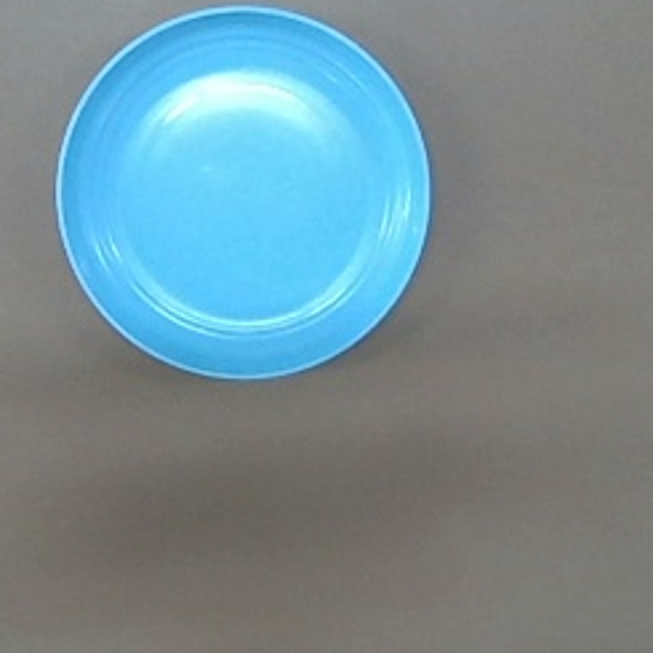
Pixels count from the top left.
From this photo, how wide is the blue plate, in millimeters? A rough figure will do. Reply in plain English.
roughly 196 mm
I'd like the distance from the camera to the blue plate. (in millimeters) A rough figure will do. Reply in plain English.
That's 563 mm.
